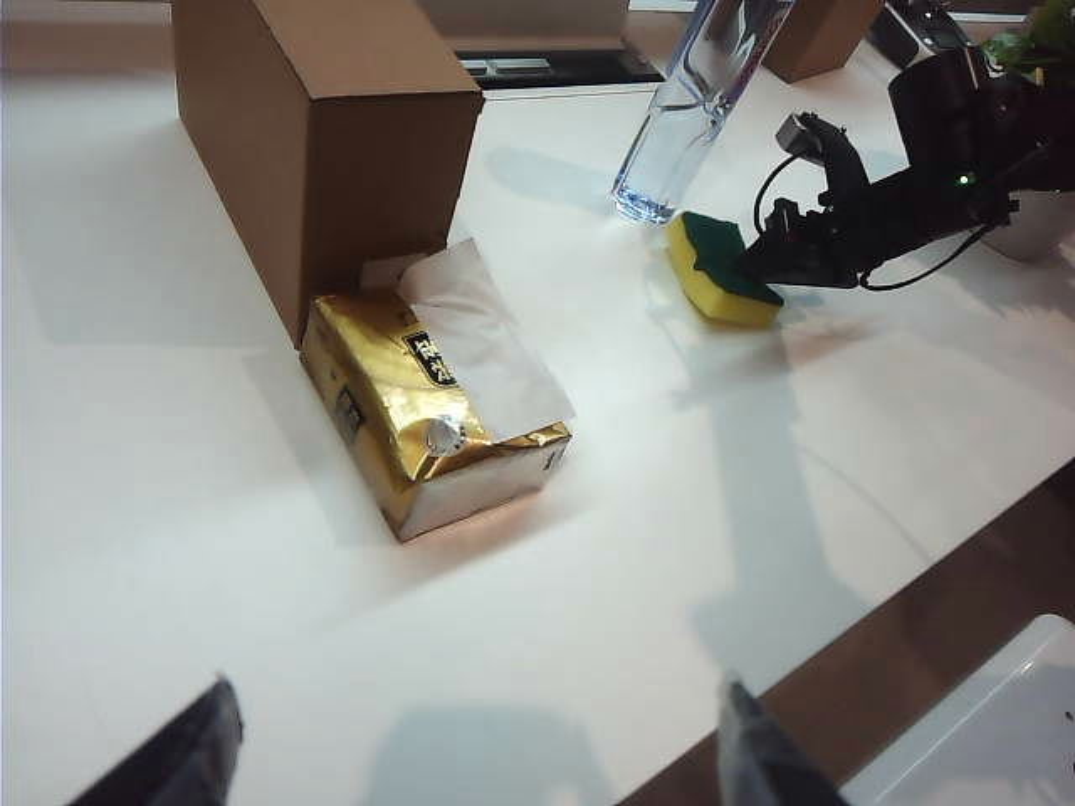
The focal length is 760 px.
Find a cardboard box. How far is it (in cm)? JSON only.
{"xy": [330, 109], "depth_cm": 34.9}
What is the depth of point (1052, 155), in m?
0.454
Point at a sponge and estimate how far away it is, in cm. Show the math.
Pixel: (702, 244)
Endpoints: (683, 214), (752, 325)
Apparent size = √((752 - 683)² + (325 - 214)²) = 131 px
Actual size ≈ 11.1 cm
Depth = focal length × actual size / apparent size = 760 × 11.1 / 131 = 64.4 cm
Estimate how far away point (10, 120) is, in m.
0.507
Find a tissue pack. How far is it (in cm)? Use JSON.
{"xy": [430, 462], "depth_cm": 38.2}
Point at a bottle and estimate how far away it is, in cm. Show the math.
Pixel: (729, 34)
Endpoints: (664, 82), (727, 118)
Apparent size = √((727 - 664)² + (118 - 82)²) = 73 px
Actual size ≈ 5.7 cm
Depth = focal length × actual size / apparent size = 760 × 5.7 / 73 = 59.3 cm
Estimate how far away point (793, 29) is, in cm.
94.2
